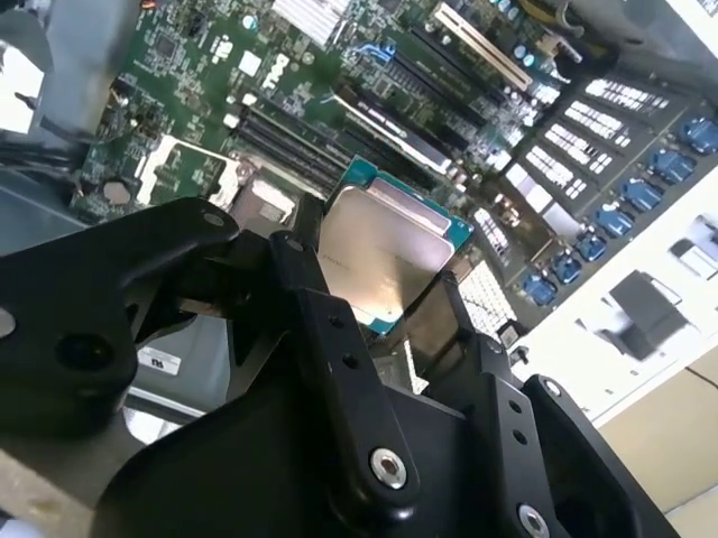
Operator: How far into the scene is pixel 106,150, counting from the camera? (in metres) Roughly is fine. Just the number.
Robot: 0.35
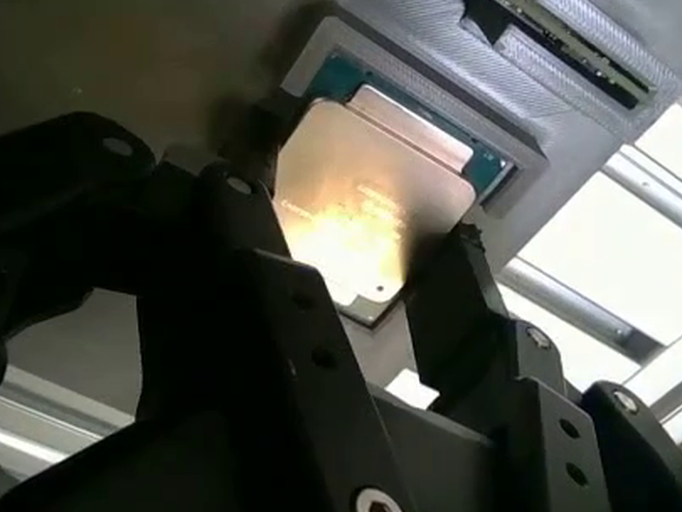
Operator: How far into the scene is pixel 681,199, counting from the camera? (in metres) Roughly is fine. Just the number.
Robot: 0.17
